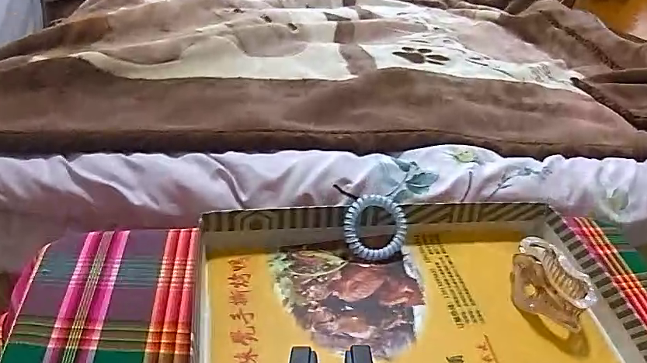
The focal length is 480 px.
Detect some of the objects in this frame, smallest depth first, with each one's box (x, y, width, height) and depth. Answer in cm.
beige hair claw clip: [511, 237, 87, 96], 34.4 cm
light blue hair tie: [343, 195, 65, 67], 38.9 cm

